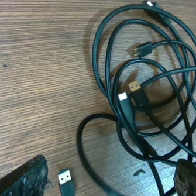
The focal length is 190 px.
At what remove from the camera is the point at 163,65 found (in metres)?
0.26

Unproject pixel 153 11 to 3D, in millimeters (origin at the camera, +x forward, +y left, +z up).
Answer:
(232, -70, 108)

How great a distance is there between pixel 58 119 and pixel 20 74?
5.8cm

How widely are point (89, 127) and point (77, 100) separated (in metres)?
0.04

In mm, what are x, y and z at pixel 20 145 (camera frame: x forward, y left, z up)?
(192, 76, -47)

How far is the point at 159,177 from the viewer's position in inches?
10.38

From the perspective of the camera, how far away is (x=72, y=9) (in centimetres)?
21.1

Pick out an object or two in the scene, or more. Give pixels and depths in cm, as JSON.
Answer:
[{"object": "loose plug", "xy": [65, 182], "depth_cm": 20.6}]

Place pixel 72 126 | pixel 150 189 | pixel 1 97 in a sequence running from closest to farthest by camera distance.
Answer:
pixel 1 97
pixel 72 126
pixel 150 189

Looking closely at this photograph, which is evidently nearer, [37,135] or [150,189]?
[37,135]

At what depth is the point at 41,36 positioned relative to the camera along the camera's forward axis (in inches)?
7.81

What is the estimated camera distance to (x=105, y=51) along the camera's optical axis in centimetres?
22.7

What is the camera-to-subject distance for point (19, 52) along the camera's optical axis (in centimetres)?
19.1

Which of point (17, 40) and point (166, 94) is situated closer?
point (17, 40)

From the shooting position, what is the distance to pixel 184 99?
0.925 ft

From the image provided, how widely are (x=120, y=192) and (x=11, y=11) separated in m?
0.24

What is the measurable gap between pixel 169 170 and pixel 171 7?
240 millimetres

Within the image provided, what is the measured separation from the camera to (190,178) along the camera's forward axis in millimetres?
74
